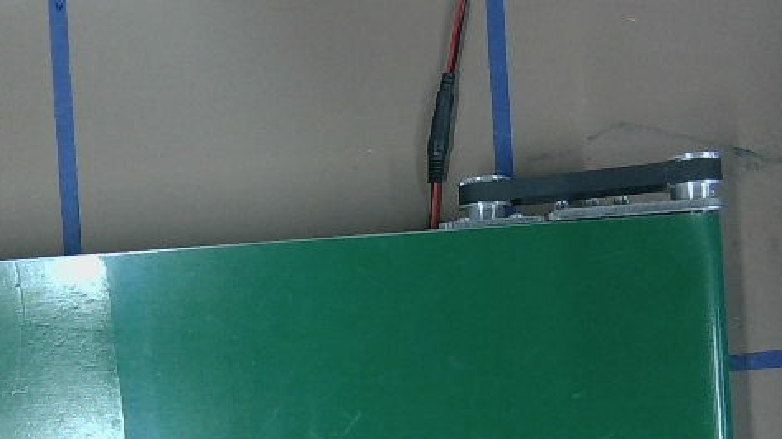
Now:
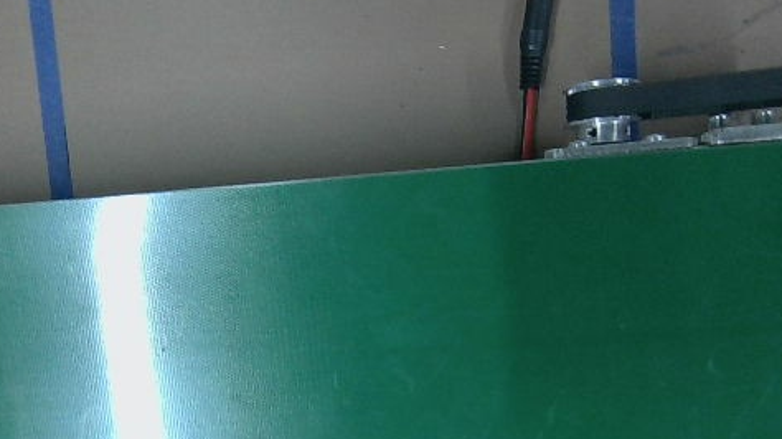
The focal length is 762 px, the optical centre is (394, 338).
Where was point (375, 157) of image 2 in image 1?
[320, 230]
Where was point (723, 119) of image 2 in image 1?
[563, 204]
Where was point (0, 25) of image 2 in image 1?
[32, 126]
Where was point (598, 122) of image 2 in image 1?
[480, 206]
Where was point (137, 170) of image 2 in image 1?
[135, 238]
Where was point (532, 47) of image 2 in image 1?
[436, 152]
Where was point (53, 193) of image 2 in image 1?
[65, 251]
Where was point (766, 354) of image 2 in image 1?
[599, 368]
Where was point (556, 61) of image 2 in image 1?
[455, 163]
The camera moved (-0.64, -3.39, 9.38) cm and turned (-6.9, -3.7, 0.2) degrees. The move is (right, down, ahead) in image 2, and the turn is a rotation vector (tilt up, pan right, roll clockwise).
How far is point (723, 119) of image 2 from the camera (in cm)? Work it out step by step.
In image 1: (563, 204)
Lens distortion: small
Without the rotation = (563, 204) rotated by (6.9, 3.7, -0.2) degrees = (621, 103)
Parallax in x = 621 - 723 = -102 px
Pixels from centre = 621 - 394 = 227 px
Depth = (focal length * move right - pixels from centre * move ahead) / parallax = (762 * (-0.64) - 227 * 9.38) / (-102) = (-487.68 - 2129.26) / (-102) = -2616.94 / (-102) = 25.7 cm
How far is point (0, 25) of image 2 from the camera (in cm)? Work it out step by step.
In image 1: (32, 126)
Lens distortion: small
Without the rotation = (32, 126) rotated by (6.9, 3.7, -0.2) degrees = (76, 32)
Parallax in x = 76 - 0 = 76 px
Pixels from centre = 76 - 394 = -318 px
Depth = (focal length * move right - pixels from centre * move ahead) / parallax = (762 * (-0.64) - (-318) * 9.38) / 76 = (-487.68 - (-2982.84)) / 76 = 2495.16 / 76 = 32.8 cm
